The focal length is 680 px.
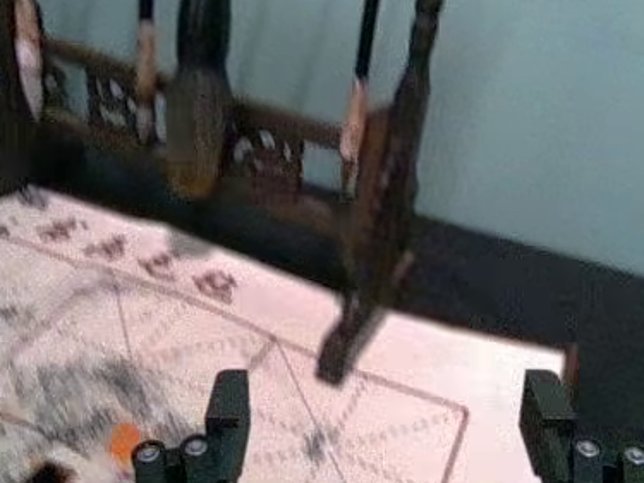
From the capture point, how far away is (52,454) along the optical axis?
0.918ft

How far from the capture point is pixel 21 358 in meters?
0.32

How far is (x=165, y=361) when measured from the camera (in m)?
0.33

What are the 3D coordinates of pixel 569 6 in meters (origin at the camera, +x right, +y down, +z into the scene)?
(0.143, -0.135, 0.372)

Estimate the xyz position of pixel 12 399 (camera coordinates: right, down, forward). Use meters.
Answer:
(-0.131, 0.067, 0.301)

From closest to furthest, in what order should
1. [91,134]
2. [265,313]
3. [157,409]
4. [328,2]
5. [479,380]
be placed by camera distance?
1. [157,409]
2. [479,380]
3. [265,313]
4. [91,134]
5. [328,2]

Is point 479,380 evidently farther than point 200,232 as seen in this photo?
No

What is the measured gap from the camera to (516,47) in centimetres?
39.4

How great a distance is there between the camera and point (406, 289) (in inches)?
15.42

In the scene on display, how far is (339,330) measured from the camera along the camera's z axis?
0.32 meters

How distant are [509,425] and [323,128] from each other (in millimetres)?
161

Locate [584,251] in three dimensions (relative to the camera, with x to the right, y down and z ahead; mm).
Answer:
(171, 7, 434)

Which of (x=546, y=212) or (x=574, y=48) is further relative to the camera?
(x=546, y=212)

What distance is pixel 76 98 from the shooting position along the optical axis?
50.1 centimetres

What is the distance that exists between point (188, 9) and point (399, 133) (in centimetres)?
11.1

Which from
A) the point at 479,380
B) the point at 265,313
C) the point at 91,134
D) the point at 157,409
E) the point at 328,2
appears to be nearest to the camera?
the point at 157,409

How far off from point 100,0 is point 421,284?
0.32m

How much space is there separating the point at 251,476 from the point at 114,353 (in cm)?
9.5

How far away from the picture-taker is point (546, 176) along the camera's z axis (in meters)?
0.42

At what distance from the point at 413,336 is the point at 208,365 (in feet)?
0.35

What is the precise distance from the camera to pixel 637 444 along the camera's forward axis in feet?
1.02

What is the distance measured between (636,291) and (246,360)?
24.1 cm

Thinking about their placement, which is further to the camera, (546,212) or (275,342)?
(546,212)
